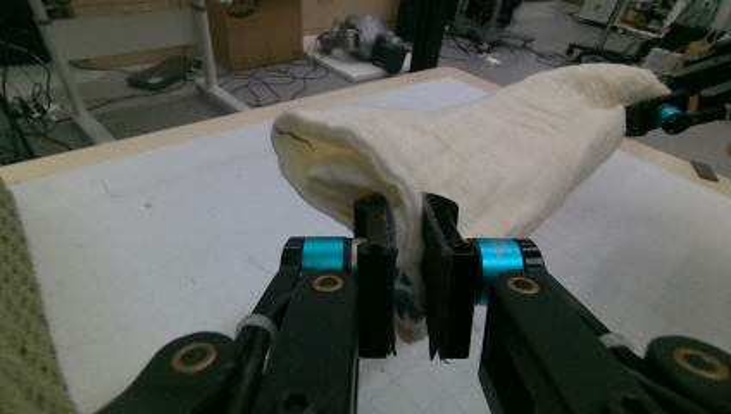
Which is closer to where the photo was taken from, the spot at pixel [147, 200] or the spot at pixel [506, 376]?
spot at pixel [506, 376]
Distance of the spot at pixel [249, 88] from the lens (centimeters)?
210.2
How far would I have to move to get from the spot at pixel [118, 187] to the spot at pixel [506, 376] in a straight line (centimeters)?
37.4
Checking: how far is the spot at pixel [242, 214] from my camera right now (centimeters)?
32.5
Tell me how far it is between the spot at pixel [690, 232] and the spot at pixel [323, 218]. I need it in centimeters.
35.9
